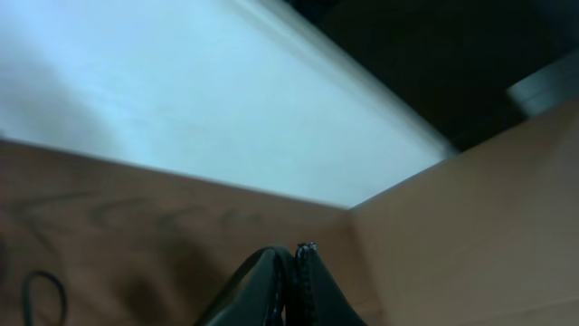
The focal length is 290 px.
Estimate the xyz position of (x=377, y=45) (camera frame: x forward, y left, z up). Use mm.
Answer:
(566, -166, 228)

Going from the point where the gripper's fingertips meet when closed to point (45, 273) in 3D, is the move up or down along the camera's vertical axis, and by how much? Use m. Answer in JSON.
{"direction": "down", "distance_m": 0.108}

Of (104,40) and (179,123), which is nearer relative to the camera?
(104,40)

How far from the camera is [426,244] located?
844mm

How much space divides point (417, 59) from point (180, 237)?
590mm

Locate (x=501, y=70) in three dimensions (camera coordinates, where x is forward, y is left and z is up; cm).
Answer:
(68.3, -49.2, 21.9)

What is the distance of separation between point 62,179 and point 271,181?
0.414 m

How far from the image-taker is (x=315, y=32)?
0.462m

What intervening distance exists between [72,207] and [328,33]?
19.60 inches

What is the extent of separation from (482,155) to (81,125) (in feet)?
2.890

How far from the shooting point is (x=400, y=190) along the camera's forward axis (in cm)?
92.8

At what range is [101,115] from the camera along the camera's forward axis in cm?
41.8

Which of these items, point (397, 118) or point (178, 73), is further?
point (397, 118)

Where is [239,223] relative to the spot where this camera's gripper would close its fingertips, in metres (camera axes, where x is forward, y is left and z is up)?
(0.568, 0.118, -0.101)

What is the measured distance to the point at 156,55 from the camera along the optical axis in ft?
1.188

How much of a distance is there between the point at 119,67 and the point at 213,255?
371mm

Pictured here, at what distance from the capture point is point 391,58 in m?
0.596

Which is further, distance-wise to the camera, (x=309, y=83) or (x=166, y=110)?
(x=309, y=83)

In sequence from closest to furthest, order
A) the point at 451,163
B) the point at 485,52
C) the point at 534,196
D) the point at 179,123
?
the point at 179,123 → the point at 485,52 → the point at 534,196 → the point at 451,163

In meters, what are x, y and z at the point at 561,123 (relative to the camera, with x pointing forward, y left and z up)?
(0.664, -0.615, 0.091)

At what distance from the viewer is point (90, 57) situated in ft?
1.123

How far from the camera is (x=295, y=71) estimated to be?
17.45 inches

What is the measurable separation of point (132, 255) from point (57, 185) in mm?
153

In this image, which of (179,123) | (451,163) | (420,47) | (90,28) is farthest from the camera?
(451,163)

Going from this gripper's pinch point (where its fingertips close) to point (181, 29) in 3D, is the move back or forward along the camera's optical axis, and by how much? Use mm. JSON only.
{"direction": "forward", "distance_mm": 247}

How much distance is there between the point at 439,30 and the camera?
0.564 m

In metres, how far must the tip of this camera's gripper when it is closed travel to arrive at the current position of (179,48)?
0.349
